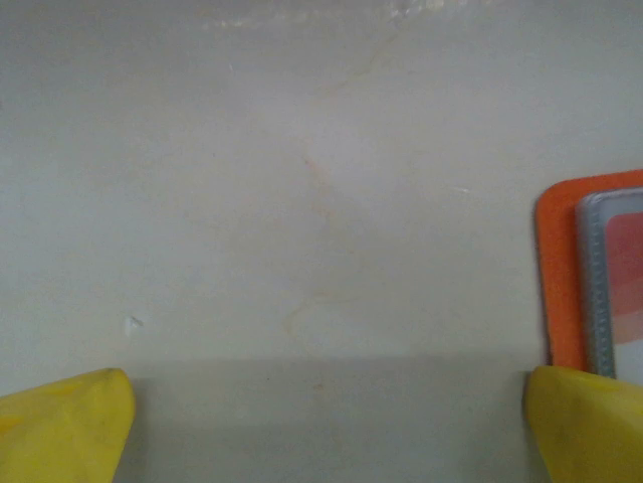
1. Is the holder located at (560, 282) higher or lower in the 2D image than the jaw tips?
The holder located at (560, 282) is higher in the 2D image.
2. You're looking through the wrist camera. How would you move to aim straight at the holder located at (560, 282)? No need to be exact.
You'd go 2 inches to the right and 1 inch up.
